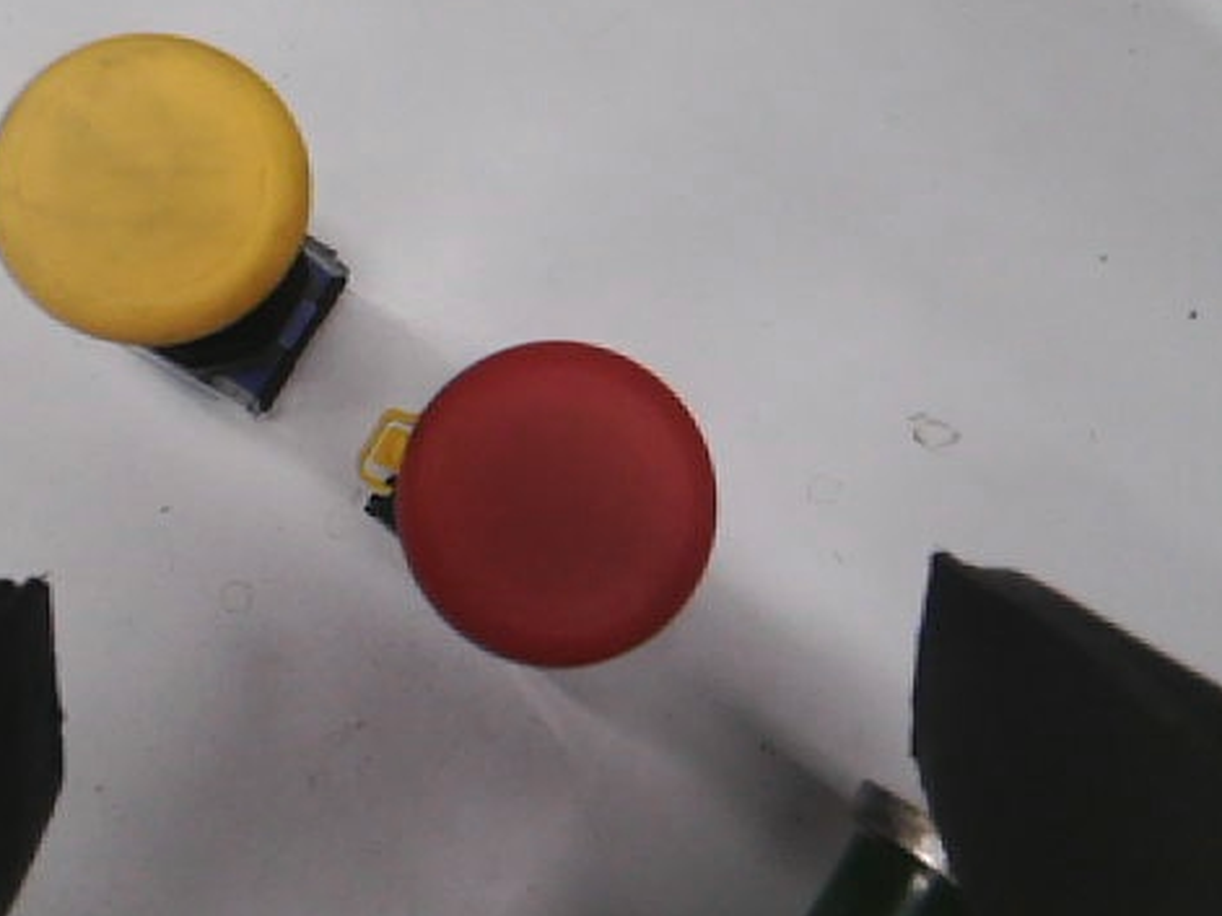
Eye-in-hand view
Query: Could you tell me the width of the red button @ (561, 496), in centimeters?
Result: Best guess: 3.9 centimeters.
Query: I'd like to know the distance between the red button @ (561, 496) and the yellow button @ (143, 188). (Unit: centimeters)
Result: Roughly 6.1 centimeters in a straight line.
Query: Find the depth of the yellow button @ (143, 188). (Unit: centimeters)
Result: It's 15.1 centimeters away.
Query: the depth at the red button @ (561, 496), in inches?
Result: Maybe 5.9 inches.
